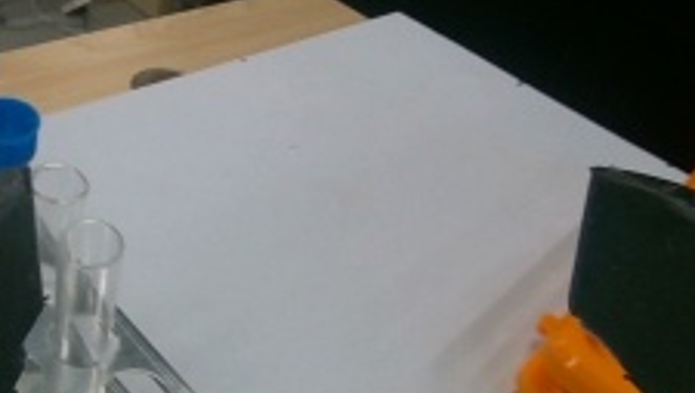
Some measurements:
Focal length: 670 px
further back: the point at (313, 97) or the point at (443, 363):
the point at (313, 97)
measured depth of the point at (427, 372):
30cm
the point at (94, 63) depth (from camera):
45cm
